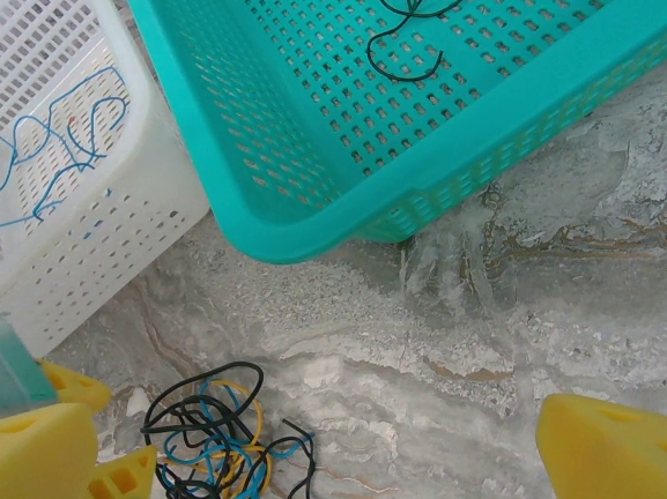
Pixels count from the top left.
From where the fingers are now, what move reaches the teal basket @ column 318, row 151? Give all three directions. I need it in cm. No need to be exact. Digits only. Positive means right and down and forward.
Answer: 0, -1, 20
